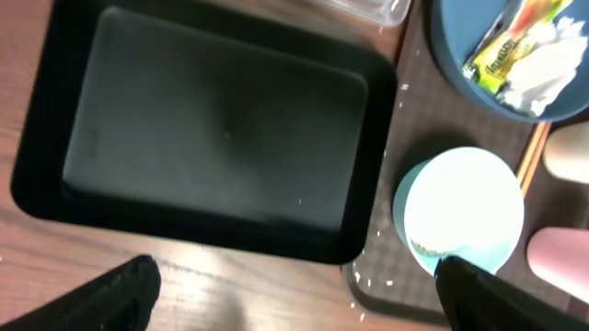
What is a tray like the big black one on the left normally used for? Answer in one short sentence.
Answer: It is normally used for holding or carrying things.
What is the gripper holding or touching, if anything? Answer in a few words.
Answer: Nothing, as far as can be seen.
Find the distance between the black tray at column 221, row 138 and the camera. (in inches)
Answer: 10.6 inches
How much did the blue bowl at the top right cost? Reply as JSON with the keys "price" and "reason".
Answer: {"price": null, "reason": "The photo doesn't show what the bowl cost, so I can't tell."}
